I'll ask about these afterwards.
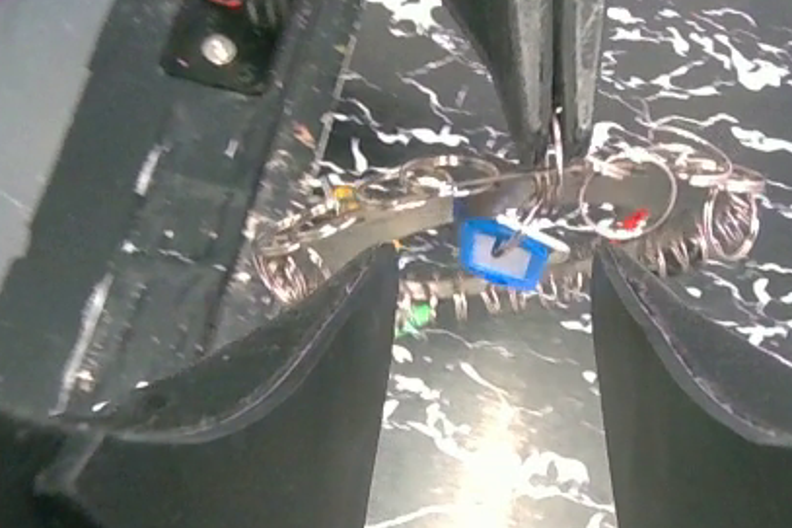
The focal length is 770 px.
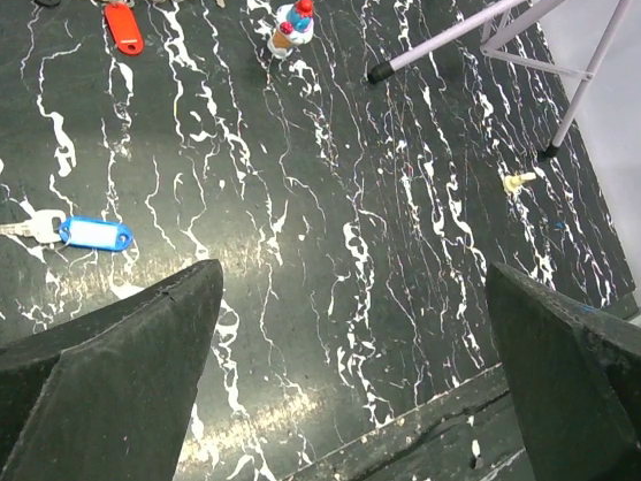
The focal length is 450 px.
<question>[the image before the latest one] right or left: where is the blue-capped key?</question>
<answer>right</answer>
